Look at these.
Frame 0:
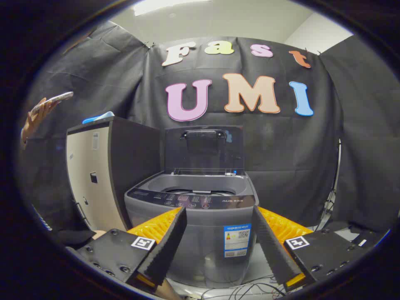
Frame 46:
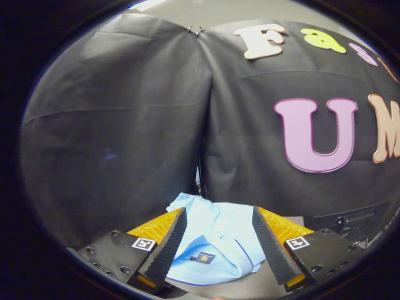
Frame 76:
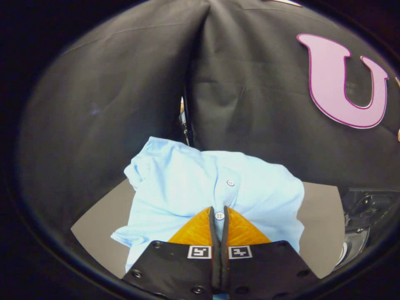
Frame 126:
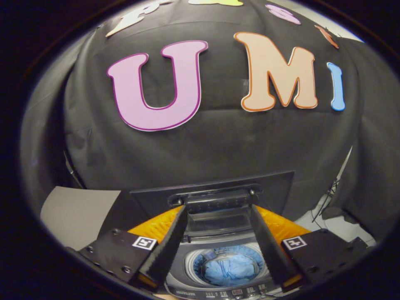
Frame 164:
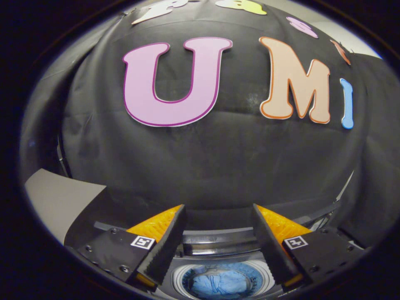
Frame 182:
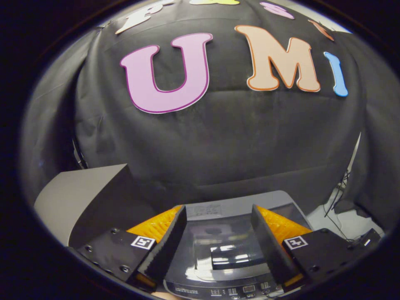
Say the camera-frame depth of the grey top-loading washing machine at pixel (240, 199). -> 14.3 inches
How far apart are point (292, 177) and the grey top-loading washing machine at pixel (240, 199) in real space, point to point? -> 12.3 inches
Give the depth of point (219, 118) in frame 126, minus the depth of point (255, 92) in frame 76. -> 2.5 inches
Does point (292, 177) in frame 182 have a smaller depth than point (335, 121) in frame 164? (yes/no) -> no
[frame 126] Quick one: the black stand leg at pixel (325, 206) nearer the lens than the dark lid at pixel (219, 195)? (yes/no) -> no
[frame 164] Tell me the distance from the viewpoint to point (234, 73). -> 10.9 inches
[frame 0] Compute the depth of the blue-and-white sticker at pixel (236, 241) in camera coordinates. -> 9.5 inches
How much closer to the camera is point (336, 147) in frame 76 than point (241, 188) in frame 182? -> 10.8 inches
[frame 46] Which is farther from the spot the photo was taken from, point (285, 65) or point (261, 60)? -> point (261, 60)
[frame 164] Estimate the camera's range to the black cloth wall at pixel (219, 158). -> 14.7 inches
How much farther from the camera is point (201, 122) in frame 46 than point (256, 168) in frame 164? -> 3.8 inches
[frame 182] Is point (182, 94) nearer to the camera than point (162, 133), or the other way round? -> point (182, 94)
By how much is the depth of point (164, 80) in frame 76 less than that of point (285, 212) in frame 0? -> 16.4 inches
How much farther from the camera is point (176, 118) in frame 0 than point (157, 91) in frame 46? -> 17.6 inches
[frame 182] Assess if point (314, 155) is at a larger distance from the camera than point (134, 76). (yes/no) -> yes
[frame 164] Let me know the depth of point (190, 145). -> 14.4 inches
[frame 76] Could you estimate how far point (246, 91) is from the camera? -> 12.3 inches
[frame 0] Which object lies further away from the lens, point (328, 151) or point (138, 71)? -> point (138, 71)
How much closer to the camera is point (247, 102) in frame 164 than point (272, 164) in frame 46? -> 5.7 inches
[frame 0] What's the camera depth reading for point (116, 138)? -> 12.5 inches
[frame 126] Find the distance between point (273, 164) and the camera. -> 17.7 inches
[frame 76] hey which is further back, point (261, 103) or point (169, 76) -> point (261, 103)
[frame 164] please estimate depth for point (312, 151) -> 14.1 inches
